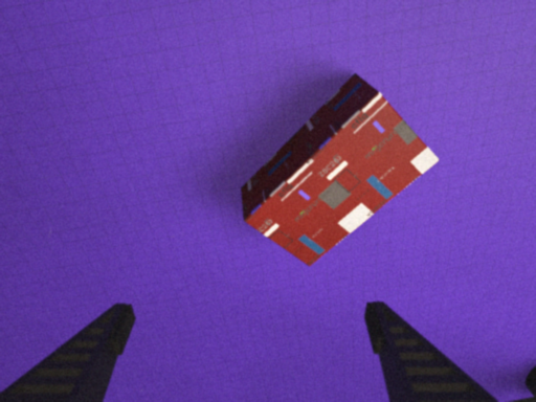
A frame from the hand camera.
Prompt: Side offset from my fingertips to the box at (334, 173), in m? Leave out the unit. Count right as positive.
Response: 0.045

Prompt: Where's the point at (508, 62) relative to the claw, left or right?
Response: right

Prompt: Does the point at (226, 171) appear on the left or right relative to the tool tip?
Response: left

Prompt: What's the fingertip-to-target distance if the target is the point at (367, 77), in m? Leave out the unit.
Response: 0.161

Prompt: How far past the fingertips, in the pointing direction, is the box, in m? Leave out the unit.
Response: 0.092

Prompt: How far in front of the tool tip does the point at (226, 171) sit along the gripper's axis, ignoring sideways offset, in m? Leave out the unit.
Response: 0.127

